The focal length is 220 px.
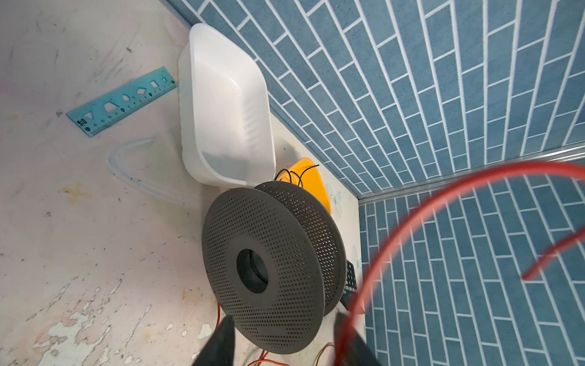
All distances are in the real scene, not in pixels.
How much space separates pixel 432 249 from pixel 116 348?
34.70 inches

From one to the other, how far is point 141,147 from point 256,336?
0.284m

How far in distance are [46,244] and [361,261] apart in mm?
835

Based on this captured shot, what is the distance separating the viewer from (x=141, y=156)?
0.290 meters

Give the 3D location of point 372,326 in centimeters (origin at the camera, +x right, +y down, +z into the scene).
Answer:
(29.1, 49.4, 77.7)

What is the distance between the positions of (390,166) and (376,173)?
0.182 ft

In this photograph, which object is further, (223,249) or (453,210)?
(453,210)

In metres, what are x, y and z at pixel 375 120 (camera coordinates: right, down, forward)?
(0.226, -0.157, 0.620)

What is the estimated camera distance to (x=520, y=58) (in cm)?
46.8

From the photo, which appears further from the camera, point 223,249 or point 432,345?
point 432,345

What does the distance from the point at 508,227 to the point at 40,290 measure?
1025 millimetres

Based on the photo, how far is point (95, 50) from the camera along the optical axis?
0.280 meters

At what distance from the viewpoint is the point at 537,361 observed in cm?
54.0

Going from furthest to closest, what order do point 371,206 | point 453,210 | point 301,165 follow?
point 371,206 → point 453,210 → point 301,165

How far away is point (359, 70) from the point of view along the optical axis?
0.502 metres

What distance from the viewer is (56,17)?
257mm

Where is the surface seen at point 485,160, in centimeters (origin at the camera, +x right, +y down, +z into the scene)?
(62.6, -6.5, 74.0)

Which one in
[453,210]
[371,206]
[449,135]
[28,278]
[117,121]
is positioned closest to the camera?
[28,278]

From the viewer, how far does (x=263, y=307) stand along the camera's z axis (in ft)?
0.834

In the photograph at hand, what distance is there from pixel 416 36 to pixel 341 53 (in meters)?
0.137

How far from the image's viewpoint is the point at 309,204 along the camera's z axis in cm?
29.3

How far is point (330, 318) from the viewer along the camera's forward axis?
565 millimetres

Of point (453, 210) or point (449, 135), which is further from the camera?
point (453, 210)
